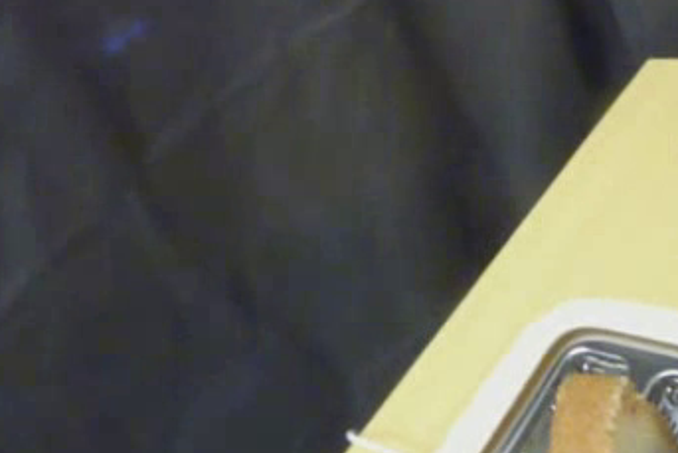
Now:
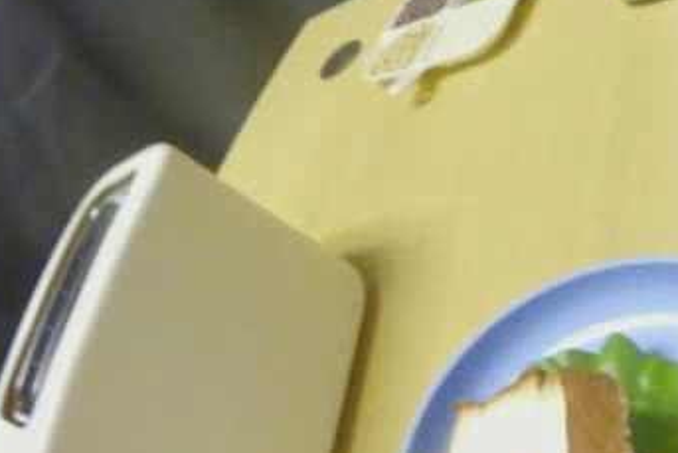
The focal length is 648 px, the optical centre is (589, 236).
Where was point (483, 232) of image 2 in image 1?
out of view
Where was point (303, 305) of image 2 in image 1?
out of view
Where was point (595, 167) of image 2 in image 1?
out of view
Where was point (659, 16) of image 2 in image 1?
out of view
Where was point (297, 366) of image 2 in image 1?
out of view
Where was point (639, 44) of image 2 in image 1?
out of view
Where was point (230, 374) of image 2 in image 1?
out of view
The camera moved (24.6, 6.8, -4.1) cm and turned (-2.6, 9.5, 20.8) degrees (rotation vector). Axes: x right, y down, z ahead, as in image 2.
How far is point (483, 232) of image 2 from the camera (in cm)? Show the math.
In image 1: out of view, so can't triangulate
Depth by eye ≈ 36.6 cm
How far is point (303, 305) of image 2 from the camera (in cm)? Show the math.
In image 1: out of view, so can't triangulate
Depth by eye ≈ 31.7 cm
